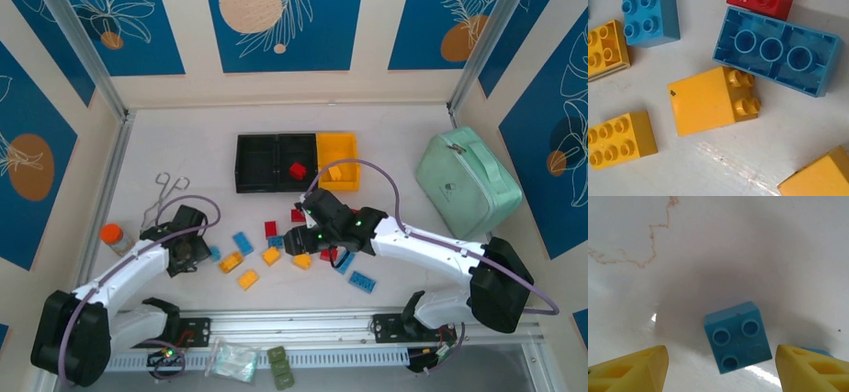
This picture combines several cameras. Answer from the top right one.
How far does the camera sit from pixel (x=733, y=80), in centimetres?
about 18.0 centimetres
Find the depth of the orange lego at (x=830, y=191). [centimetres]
about 15.4 centimetres
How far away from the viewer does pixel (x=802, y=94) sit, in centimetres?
about 19.1 centimetres
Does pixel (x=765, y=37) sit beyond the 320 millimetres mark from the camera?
no
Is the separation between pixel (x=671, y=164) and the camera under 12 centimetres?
no
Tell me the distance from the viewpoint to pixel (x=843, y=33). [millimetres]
about 180 millimetres
